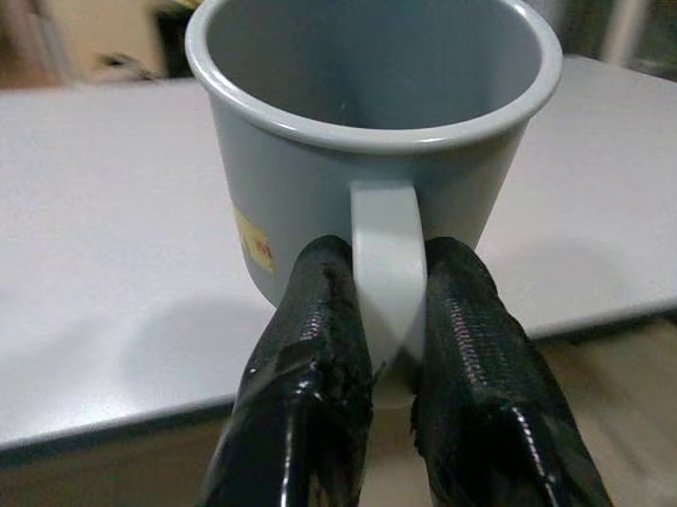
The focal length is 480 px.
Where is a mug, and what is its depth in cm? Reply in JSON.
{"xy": [376, 85], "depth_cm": 15.2}
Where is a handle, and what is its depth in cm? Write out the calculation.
Location: (387, 229)
Edges: (357, 295), (424, 291)
Size in pixels = sqrt((424 - 357)^2 + (295 - 291)^2) = 67 px
True size: about 1.1 cm
Depth = focal length * true size / size in pixels = 480 * 1.1 / 67 = 7.9 cm
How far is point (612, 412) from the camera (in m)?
0.951
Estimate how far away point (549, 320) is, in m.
0.284
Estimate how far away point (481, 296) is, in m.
0.070
